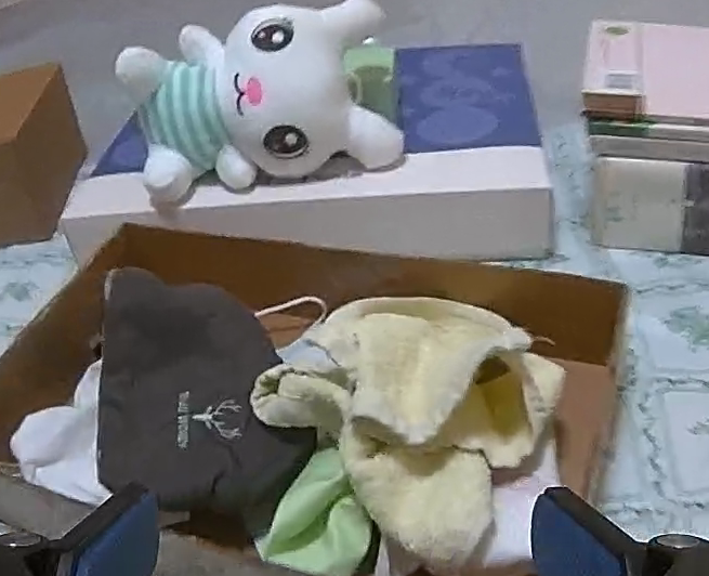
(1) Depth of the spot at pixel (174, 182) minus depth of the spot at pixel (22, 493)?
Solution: 17.6 cm, approximately.
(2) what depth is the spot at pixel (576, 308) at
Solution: 44.7 cm, roughly.
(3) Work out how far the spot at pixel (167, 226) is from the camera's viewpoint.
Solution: I'd say 57.3 cm.
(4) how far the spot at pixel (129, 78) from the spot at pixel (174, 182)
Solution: That's roughly 8.1 cm.
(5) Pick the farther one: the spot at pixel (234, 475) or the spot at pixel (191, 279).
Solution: The farther one is the spot at pixel (191, 279).
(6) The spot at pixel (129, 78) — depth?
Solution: Around 53.8 cm.
